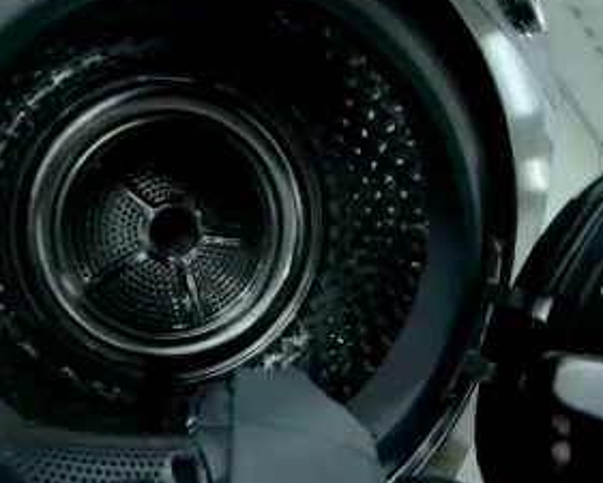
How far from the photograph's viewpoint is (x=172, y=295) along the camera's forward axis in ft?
1.926

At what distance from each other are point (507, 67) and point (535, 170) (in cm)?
9.9

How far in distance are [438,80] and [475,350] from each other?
0.731 ft

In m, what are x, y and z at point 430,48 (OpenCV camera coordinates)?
(0.091, -0.140, 0.220)

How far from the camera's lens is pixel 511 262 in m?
0.270

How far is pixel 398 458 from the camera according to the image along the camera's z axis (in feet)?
0.822

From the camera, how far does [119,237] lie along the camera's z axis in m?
0.537

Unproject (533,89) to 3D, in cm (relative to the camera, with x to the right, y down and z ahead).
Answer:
(21.2, -15.1, 27.0)

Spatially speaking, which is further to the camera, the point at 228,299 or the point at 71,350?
the point at 228,299

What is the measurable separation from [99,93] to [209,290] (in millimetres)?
403

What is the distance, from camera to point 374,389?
30.5cm

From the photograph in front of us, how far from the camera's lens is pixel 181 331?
1.951ft

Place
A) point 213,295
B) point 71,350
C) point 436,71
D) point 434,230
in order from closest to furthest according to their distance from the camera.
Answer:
point 436,71, point 434,230, point 71,350, point 213,295

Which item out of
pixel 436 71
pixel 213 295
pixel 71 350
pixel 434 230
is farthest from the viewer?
pixel 213 295

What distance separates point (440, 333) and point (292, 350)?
0.403 metres

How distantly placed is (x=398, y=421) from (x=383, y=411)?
0.020 m

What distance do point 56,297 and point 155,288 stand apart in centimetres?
18.1

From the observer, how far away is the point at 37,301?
0.443 meters

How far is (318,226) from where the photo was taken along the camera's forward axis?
673 mm

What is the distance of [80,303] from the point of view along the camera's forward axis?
0.500 m

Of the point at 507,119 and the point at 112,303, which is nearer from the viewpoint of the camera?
the point at 507,119

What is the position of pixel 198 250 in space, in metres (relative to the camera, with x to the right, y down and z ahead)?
(-0.196, 0.012, 0.605)
